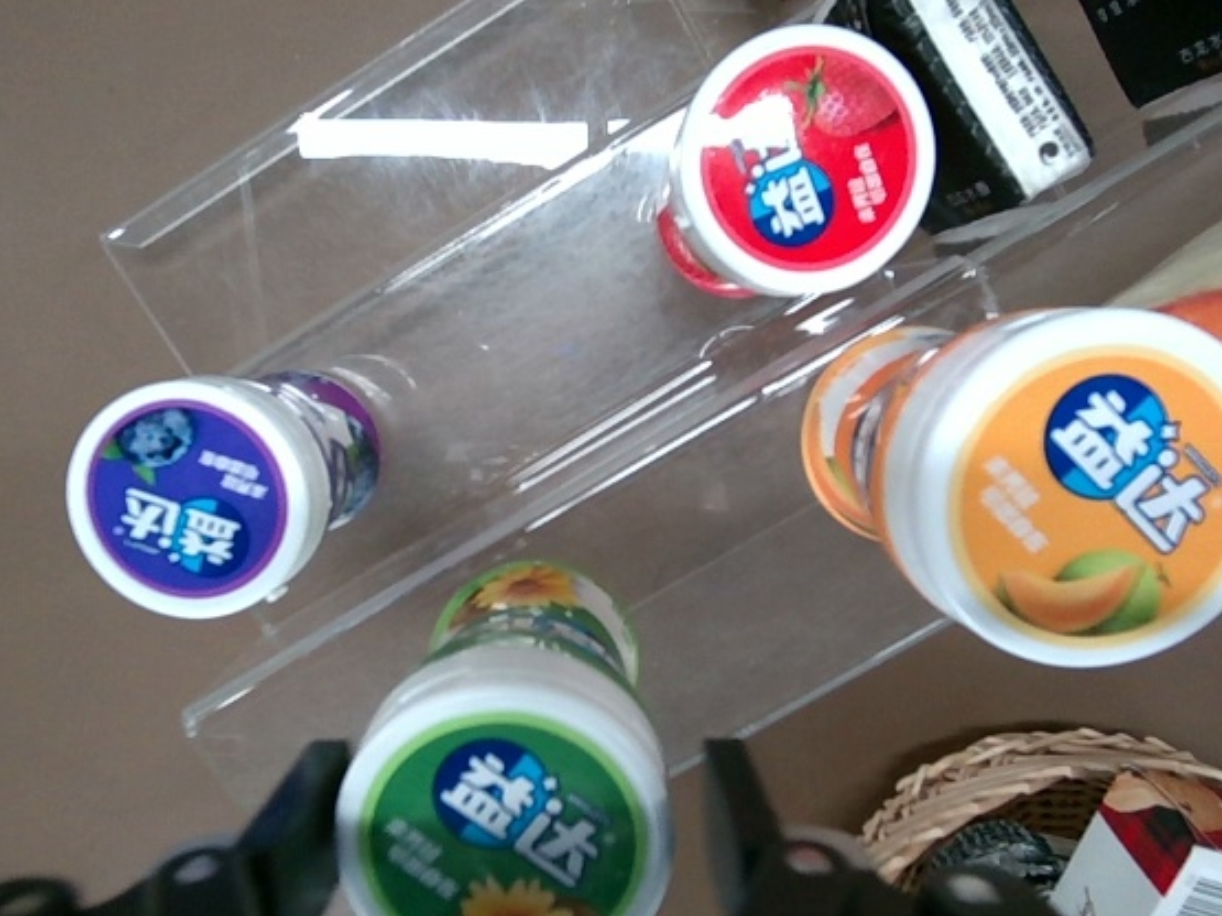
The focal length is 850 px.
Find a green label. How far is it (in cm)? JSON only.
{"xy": [505, 842], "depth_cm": 13.4}
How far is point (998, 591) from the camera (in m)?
0.13
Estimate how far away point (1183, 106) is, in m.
0.23
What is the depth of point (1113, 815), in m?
0.28
